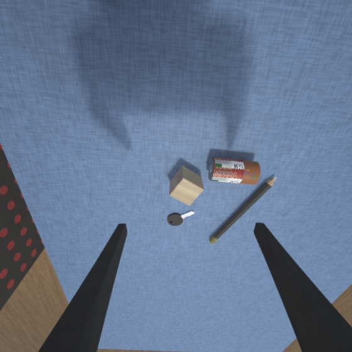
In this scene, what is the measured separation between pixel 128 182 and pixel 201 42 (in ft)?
0.54

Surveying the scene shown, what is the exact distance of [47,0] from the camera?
145 millimetres

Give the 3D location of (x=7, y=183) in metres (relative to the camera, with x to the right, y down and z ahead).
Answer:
(-0.516, 0.022, 0.575)

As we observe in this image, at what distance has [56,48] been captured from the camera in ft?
0.53

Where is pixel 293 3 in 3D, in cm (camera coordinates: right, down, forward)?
(9.1, -13.4, 14.6)

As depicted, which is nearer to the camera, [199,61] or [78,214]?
[199,61]

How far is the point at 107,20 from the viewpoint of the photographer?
0.15 m

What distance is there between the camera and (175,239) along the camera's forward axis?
28.7 centimetres

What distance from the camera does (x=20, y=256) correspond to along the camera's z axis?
650 mm

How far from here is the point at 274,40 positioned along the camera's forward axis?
15.8 centimetres

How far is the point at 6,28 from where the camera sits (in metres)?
0.15

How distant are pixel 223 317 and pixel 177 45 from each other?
509mm

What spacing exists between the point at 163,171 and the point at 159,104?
0.08 meters

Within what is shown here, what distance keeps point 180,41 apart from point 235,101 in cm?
7.2

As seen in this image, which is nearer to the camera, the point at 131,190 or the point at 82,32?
the point at 82,32

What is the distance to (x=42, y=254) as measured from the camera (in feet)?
4.11

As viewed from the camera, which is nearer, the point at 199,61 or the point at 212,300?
the point at 199,61
